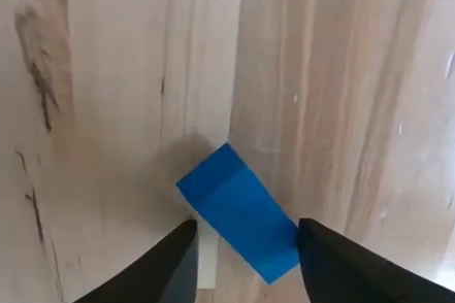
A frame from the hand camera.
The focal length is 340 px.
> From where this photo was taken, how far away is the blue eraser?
About 8.9 cm.
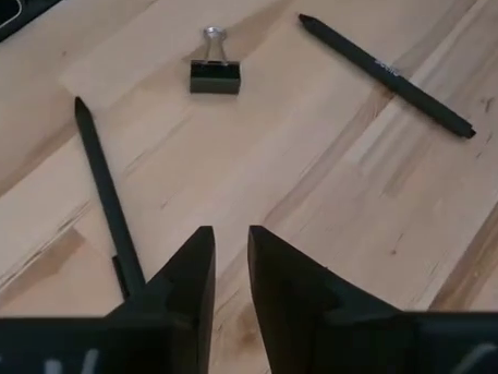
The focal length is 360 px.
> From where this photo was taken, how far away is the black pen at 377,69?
About 23.9 cm.
